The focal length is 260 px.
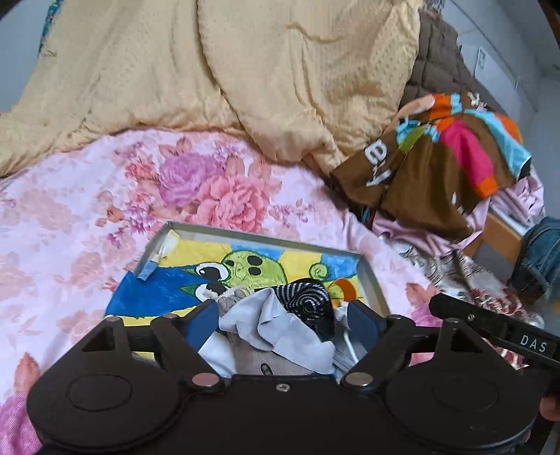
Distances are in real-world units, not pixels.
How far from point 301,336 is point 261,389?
0.670ft

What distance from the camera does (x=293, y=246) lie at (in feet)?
1.50

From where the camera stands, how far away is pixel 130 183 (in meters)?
0.41

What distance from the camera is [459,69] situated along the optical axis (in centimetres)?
60.2

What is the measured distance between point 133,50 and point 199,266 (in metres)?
0.58

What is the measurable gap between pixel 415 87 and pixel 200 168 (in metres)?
0.60

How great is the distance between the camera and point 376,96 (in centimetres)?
57.3

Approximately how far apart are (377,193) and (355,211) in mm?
71

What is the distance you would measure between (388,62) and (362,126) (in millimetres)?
208

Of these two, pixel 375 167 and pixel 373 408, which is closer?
pixel 373 408

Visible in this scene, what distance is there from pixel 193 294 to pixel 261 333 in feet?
0.52

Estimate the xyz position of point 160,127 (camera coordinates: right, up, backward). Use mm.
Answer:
(-269, 248, -487)

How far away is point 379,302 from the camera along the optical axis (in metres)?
0.38

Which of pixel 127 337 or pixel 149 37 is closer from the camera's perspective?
pixel 127 337

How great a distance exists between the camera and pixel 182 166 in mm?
481

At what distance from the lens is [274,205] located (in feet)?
1.73

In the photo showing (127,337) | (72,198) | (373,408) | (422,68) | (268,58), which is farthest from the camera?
(268,58)

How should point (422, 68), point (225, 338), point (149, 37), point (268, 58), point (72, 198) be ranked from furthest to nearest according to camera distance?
point (268, 58) > point (422, 68) > point (149, 37) > point (72, 198) > point (225, 338)

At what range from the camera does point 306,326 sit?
0.26 m

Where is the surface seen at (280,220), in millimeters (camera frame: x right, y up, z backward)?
(-7, 41, -512)

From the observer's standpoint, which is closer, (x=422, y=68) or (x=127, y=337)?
(x=127, y=337)

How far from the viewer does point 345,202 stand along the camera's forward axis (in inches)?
23.51

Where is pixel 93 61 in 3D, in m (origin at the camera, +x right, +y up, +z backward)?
(-0.532, 0.503, -0.449)
